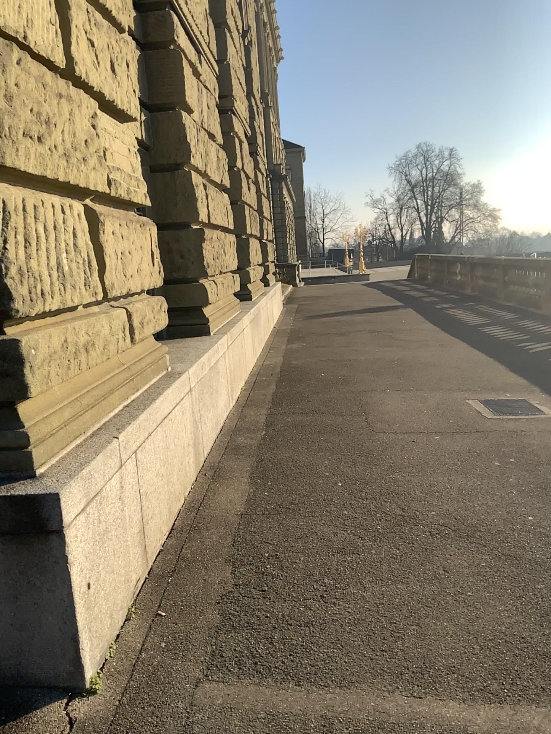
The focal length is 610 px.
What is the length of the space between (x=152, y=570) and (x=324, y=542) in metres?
0.87

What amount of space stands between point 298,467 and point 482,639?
2024mm

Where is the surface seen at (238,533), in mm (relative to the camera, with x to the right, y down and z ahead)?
(-192, 930, 3258)

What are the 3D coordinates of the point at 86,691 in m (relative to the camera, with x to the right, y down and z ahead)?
(-0.64, 1.13, 2.08)

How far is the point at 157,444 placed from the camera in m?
3.10

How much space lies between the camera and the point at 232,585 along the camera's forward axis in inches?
108

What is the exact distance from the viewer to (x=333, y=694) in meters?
2.05

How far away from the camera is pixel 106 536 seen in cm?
233

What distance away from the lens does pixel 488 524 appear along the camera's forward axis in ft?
10.5

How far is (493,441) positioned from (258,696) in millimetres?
3046

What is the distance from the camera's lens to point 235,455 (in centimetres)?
453

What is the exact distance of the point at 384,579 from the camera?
2.74 meters

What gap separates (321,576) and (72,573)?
1.19 metres

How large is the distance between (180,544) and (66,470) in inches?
43.1

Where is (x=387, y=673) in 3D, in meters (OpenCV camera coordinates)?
(0.40, 1.10, 2.14)

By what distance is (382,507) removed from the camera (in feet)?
11.5

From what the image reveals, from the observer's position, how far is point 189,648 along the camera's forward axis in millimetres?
2312
